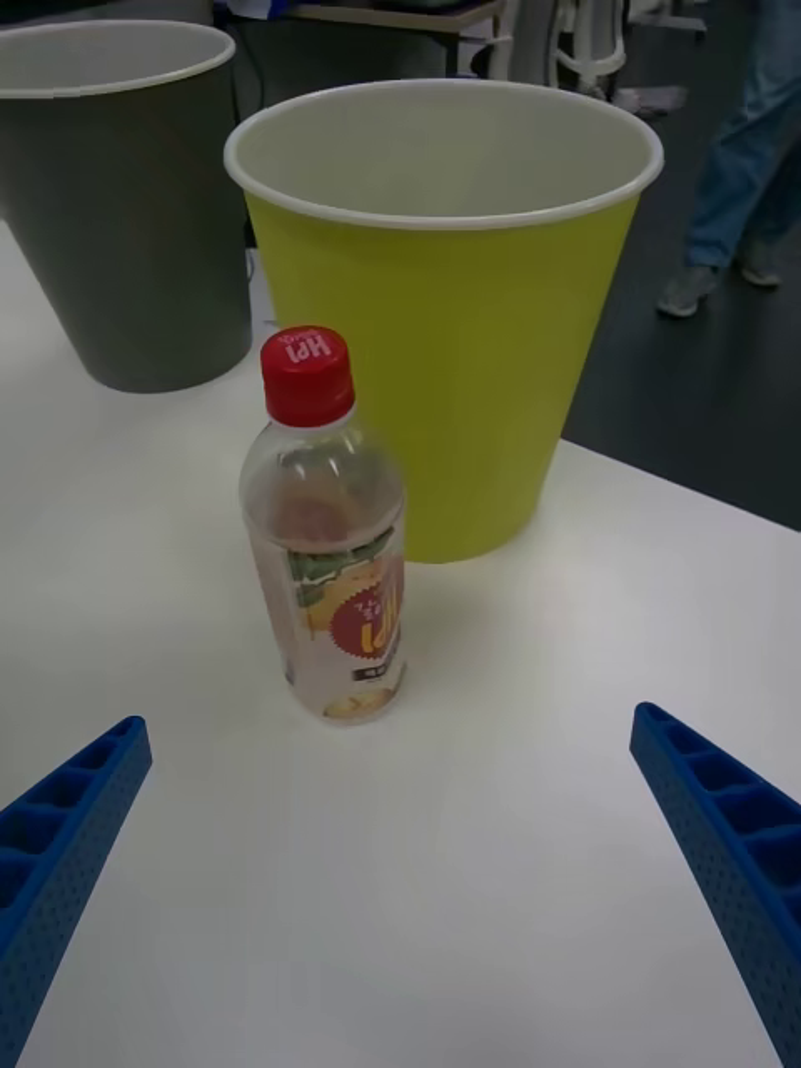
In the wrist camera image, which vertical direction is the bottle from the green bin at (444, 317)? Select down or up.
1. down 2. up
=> 1. down
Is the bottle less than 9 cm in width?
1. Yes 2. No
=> 1. Yes
